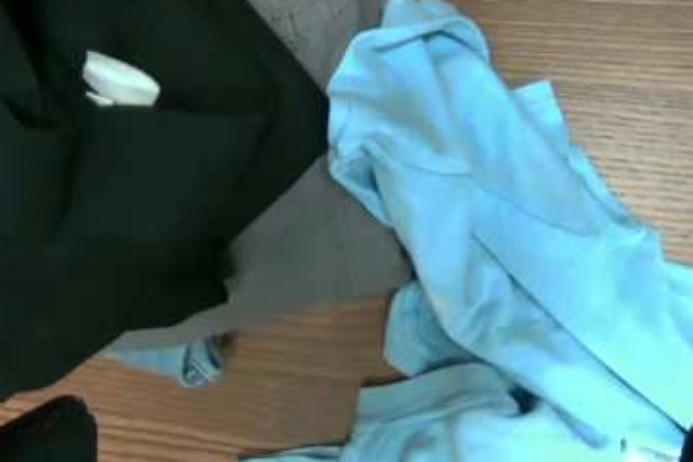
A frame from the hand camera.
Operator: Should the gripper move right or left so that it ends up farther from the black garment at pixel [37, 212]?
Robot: Right
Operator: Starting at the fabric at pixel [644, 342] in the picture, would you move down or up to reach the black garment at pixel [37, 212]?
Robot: Up
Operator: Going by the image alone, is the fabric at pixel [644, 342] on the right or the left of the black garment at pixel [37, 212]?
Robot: Right
